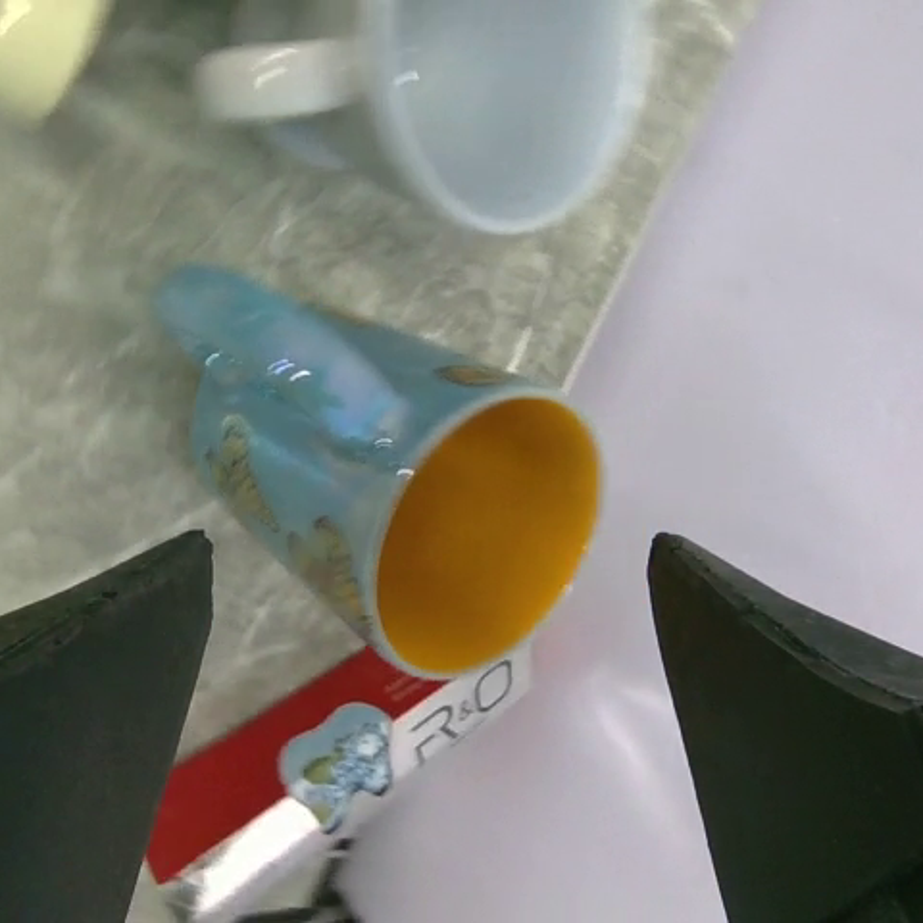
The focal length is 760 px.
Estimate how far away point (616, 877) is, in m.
0.346
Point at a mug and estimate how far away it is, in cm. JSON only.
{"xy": [372, 427], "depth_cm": 17.4}
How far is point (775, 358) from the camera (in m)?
0.361
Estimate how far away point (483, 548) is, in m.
0.237
